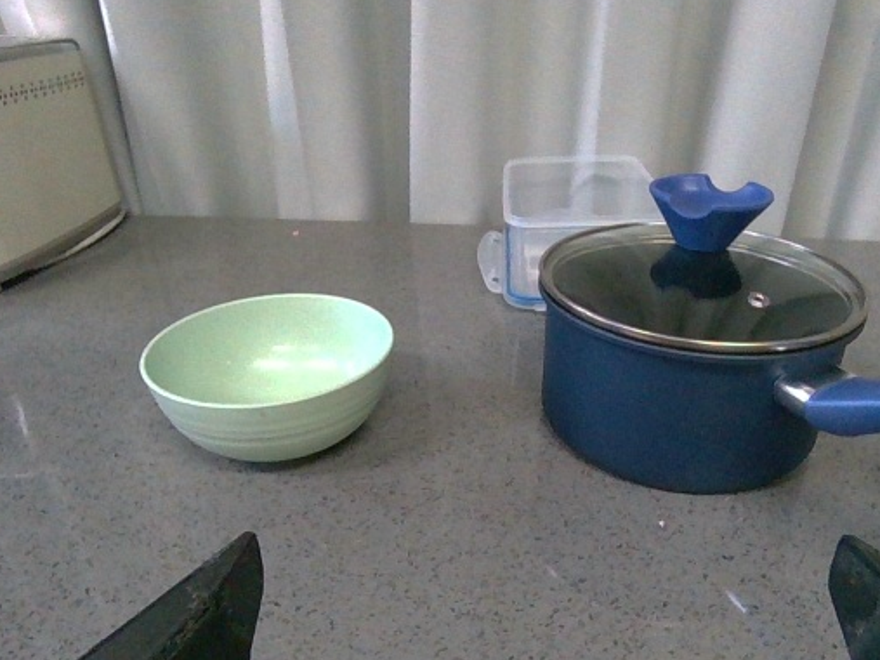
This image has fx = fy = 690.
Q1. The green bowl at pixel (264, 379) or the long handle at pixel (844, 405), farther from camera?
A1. The more distant is the green bowl.

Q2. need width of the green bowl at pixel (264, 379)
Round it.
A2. Close to 0.12 metres.

